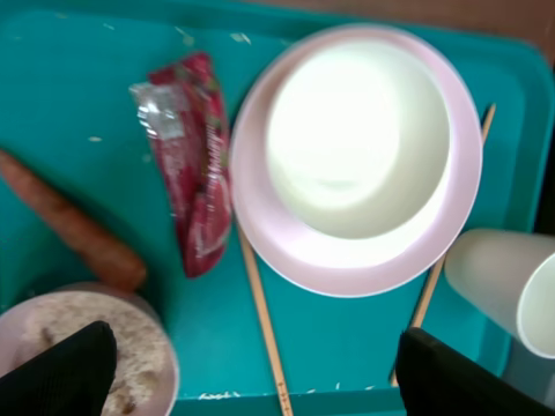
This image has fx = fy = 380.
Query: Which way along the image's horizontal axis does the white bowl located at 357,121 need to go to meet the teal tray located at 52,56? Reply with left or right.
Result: Left.
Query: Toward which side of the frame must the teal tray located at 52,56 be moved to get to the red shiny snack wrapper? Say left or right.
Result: Right.
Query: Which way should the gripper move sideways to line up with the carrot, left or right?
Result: Left.
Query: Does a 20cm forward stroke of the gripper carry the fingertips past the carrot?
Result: Yes.
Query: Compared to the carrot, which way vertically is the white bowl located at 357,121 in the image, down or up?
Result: Up.
